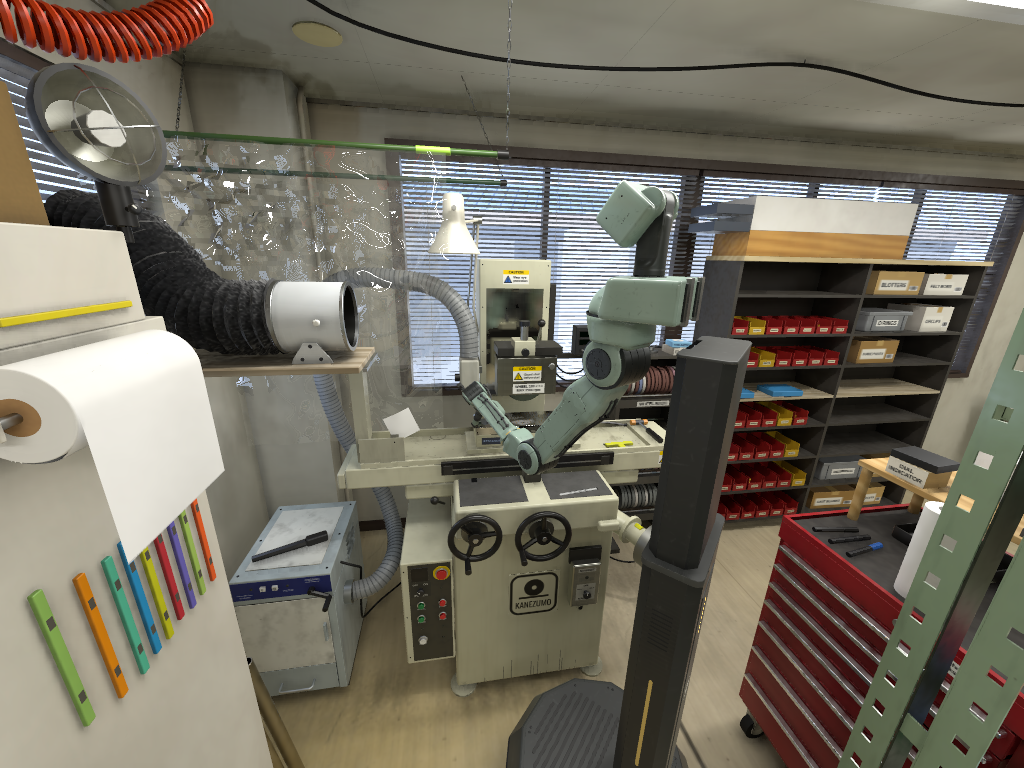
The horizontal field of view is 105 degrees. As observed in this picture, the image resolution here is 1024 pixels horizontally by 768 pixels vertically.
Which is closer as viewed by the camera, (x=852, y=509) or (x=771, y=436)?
(x=852, y=509)

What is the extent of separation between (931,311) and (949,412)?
4.358 ft

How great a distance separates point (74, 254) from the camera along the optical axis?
0.539m

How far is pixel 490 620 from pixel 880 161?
334.7 cm

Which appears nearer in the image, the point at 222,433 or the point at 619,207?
the point at 619,207

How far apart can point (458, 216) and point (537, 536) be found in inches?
44.36

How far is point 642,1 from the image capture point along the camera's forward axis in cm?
110.9

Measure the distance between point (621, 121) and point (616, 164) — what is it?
19.7cm

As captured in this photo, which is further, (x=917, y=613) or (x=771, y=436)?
(x=771, y=436)

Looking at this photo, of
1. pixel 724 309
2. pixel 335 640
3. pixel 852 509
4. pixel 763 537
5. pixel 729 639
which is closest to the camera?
pixel 852 509

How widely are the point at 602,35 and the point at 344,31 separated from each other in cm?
83.6

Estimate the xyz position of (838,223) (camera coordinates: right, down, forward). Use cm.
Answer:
(171.7, -84.4, 208.9)

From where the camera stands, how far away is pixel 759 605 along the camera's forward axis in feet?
6.832

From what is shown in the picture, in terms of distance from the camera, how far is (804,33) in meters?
1.246

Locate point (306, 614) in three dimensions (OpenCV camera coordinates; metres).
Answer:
(-0.768, 0.862, 1.485)

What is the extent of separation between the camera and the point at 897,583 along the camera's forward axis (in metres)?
1.004

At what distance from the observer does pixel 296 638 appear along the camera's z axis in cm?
151.0

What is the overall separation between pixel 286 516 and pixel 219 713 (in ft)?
3.231

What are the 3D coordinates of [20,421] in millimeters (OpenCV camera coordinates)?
(-499, 38, 403)

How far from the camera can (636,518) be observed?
1603 millimetres

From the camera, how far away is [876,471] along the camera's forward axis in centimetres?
119.5

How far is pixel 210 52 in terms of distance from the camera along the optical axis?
144.4cm

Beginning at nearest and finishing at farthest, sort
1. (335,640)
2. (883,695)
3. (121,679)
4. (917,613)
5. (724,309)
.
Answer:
1. (121,679)
2. (883,695)
3. (917,613)
4. (335,640)
5. (724,309)
